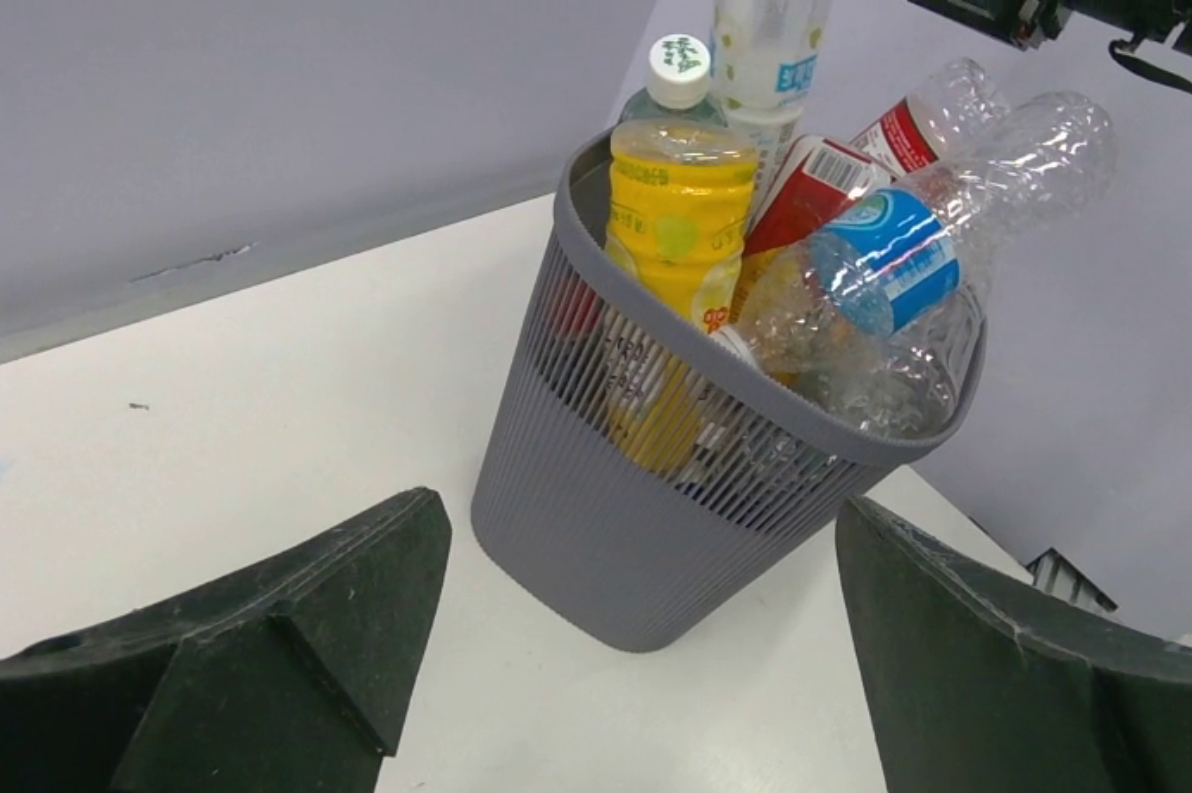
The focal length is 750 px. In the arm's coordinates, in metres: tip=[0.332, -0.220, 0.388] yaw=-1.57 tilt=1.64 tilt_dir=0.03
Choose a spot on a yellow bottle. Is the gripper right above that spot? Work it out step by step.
Yellow bottle: pixel (685, 162)
Where the gripper would land: below the image
Error right in the image ≈ 0.029 m
Error up in the image ≈ 0.228 m
Image right, in the arm's axes = (cos(yaw), sin(yaw)) = (cos(-1.57), sin(-1.57)) = (0.001, -1.000)
Image up, in the arm's axes = (-sin(yaw), cos(yaw)) = (1.000, 0.001)
Move = error right * image right + error up * image up = 0.029 * (0.001, -1.000) + 0.228 * (1.000, 0.001) = (0.228, -0.029) m
Goal = tip + move = (0.332, -0.220) + (0.228, -0.029) = (0.560, -0.249) m
Distance to move = sqrt(0.228^2 + (-0.029)^2) = 0.230 m
Lined up (within 0.02 m)? 0.230 >= 0.02, so no
